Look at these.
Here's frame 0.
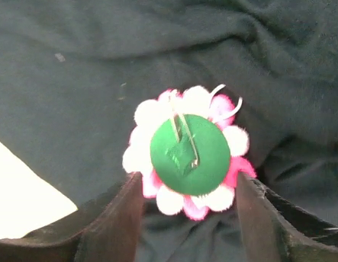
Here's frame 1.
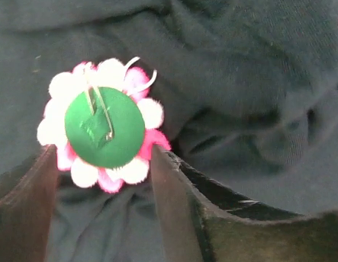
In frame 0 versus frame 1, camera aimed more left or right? left
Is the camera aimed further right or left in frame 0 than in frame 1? left
